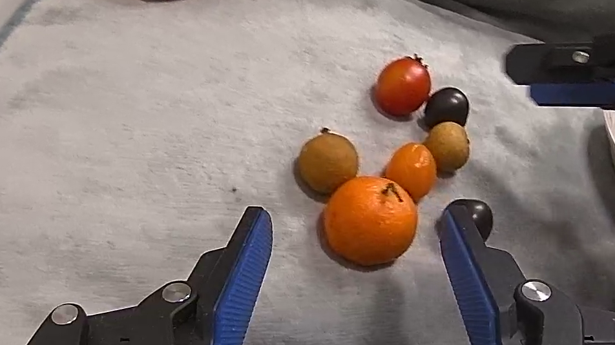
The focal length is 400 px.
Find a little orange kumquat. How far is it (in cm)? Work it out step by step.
Location: (411, 169)
Edge pixels: (393, 152), (434, 185)
Span in pixels = √((434 - 393)² + (185 - 152)²) = 53 px
Physical span ≈ 2.6 cm
Distance = focal length × physical span / span in pixels = 400 × 2.6 / 53 = 19.6 cm
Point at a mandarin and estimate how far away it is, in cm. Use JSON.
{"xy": [371, 220], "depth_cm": 14.1}
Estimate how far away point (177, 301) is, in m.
0.073
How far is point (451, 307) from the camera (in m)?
0.151
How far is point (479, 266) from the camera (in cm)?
8.5
